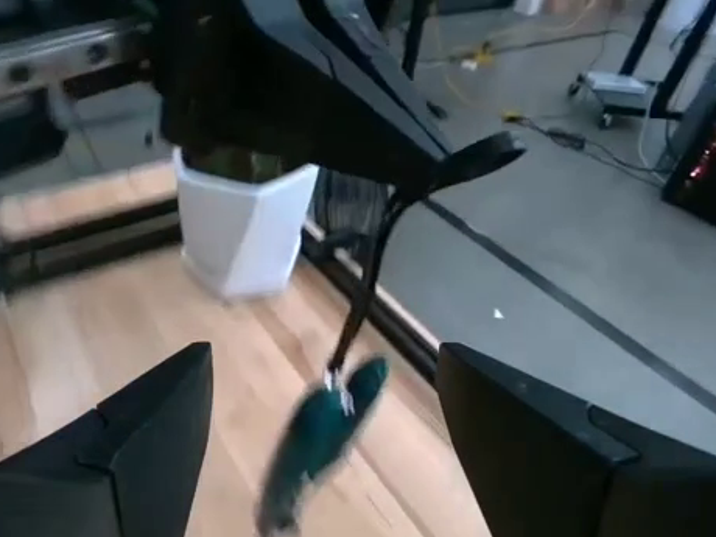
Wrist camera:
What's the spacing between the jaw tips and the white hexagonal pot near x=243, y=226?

35.2 cm

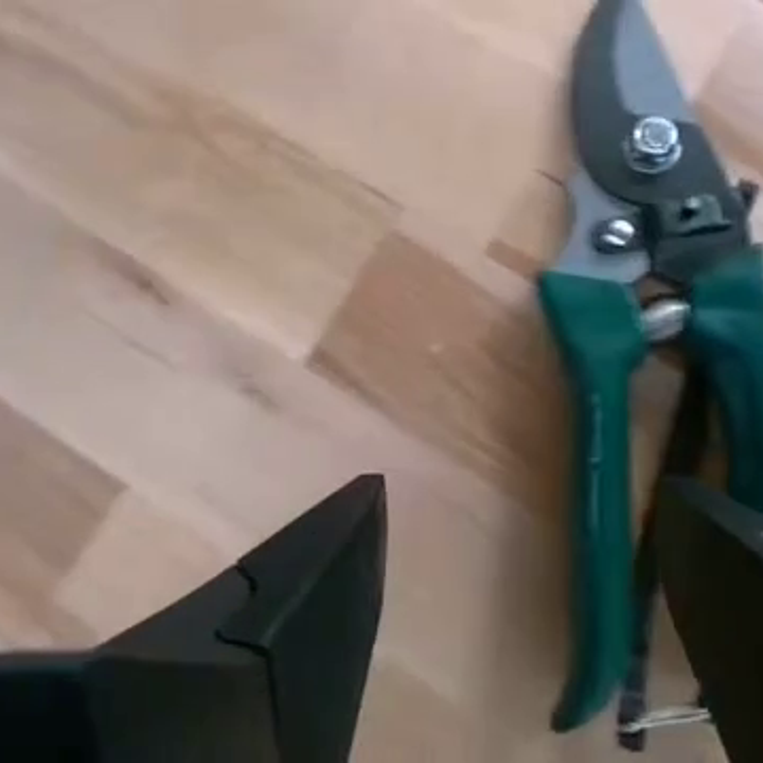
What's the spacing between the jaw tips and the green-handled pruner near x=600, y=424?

3.5 cm

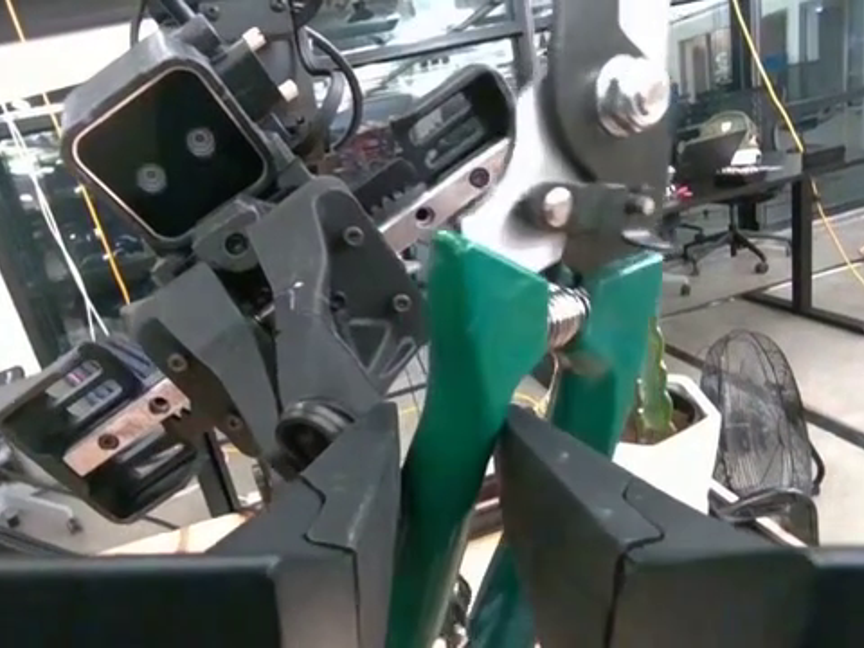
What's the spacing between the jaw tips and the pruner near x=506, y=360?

1.9 cm

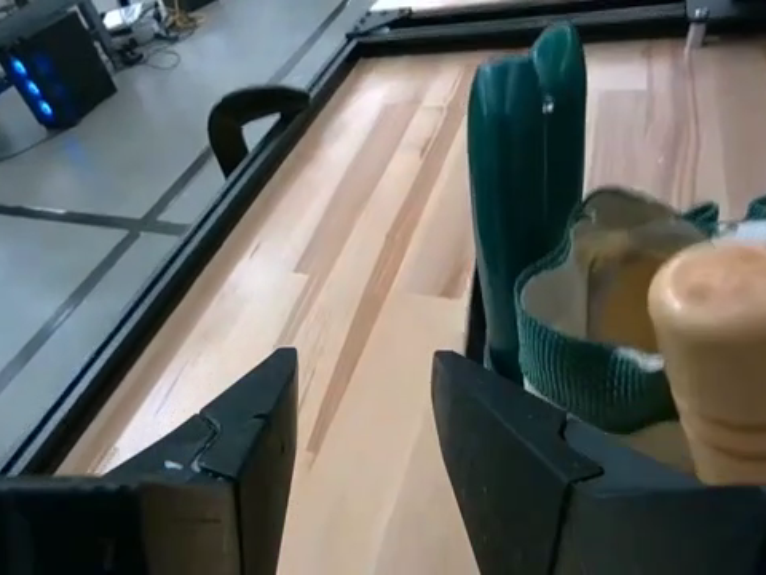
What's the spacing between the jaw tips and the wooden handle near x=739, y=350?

6.4 cm

